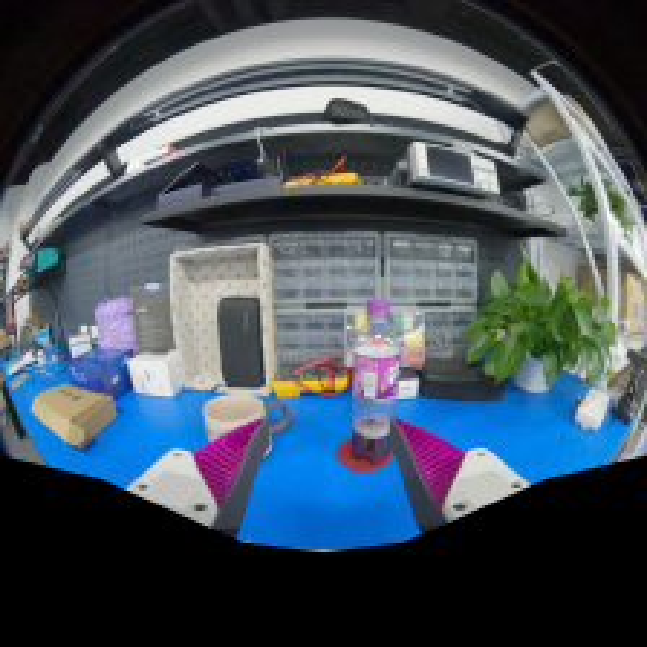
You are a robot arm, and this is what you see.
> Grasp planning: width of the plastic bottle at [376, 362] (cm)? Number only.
5.5
